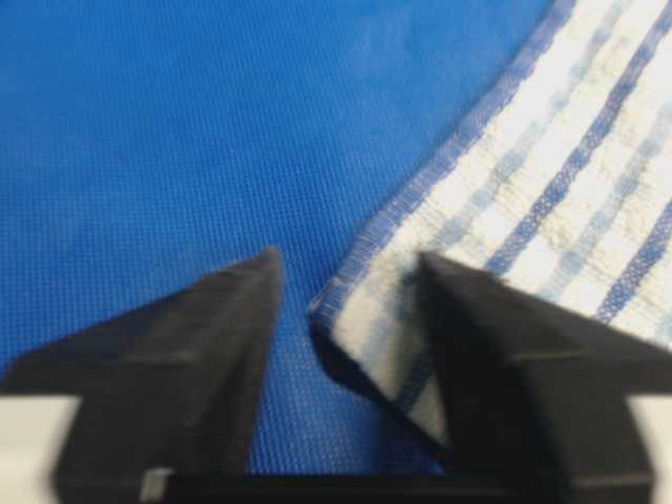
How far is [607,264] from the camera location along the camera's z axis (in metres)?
0.157

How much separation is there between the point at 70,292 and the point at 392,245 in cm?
7.6

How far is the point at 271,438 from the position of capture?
0.145 m

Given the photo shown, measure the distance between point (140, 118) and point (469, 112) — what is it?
8.5cm

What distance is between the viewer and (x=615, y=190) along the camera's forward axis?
16.6 cm

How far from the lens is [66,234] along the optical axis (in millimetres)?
160

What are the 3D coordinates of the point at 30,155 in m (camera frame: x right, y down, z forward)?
(-0.074, -0.023, 0.168)

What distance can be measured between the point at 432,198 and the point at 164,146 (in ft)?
0.224

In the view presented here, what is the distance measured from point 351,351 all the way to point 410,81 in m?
0.073

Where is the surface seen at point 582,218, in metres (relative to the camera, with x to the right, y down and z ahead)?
(0.063, -0.007, 0.163)

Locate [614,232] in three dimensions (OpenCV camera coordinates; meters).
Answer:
(0.070, -0.004, 0.161)

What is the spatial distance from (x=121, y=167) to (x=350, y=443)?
8.7 centimetres

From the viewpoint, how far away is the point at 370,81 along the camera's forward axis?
0.574 ft

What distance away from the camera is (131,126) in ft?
0.559

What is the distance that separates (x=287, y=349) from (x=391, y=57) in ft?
0.270

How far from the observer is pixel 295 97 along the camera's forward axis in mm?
173

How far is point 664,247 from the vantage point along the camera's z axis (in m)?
0.159

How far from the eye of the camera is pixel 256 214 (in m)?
0.162
